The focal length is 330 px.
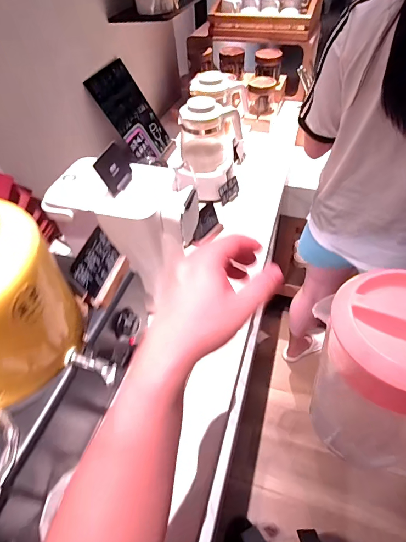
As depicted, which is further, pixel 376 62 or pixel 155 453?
pixel 376 62

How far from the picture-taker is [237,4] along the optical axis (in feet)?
4.73

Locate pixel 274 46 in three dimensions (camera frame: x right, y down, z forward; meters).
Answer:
(0.300, -0.946, 1.394)

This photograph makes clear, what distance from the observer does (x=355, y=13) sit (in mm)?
635

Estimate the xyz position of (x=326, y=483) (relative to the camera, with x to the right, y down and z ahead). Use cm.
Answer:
(49.4, 85.1, 132.4)

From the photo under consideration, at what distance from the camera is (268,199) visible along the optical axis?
1.02m

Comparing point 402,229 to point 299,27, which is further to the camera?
point 299,27

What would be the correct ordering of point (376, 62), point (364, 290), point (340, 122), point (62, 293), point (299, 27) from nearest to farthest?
point (364, 290) → point (62, 293) → point (376, 62) → point (340, 122) → point (299, 27)

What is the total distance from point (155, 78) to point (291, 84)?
603 millimetres

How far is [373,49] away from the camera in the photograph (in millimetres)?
628

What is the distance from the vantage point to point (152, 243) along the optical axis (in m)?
0.59

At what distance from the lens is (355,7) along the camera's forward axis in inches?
25.05

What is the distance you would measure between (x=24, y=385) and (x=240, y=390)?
0.92 m

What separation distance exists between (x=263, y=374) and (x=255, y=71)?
4.431 ft

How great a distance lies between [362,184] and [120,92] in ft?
2.63

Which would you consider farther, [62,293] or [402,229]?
[402,229]

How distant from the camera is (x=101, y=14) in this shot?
1044 millimetres

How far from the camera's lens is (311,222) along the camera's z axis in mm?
1039

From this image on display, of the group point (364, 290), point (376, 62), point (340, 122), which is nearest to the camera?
point (364, 290)

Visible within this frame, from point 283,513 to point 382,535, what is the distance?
1.150 feet

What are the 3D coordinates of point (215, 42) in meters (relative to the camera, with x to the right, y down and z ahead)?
(0.057, -1.015, 1.469)

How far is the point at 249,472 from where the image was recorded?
4.402ft

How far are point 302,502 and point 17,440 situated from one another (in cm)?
129.3
